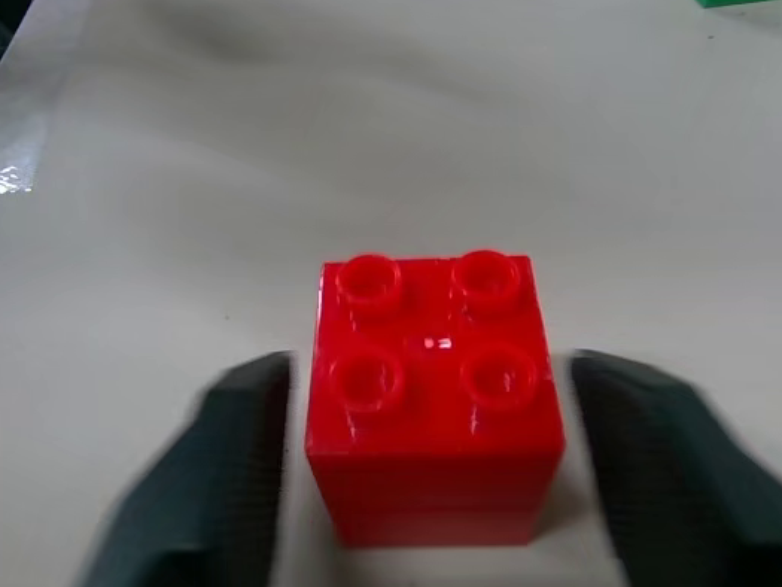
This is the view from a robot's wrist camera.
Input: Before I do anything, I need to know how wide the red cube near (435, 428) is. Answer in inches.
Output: I'd estimate 1.3 inches.
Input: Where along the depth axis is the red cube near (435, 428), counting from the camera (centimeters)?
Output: Estimated at 7.4 centimeters.
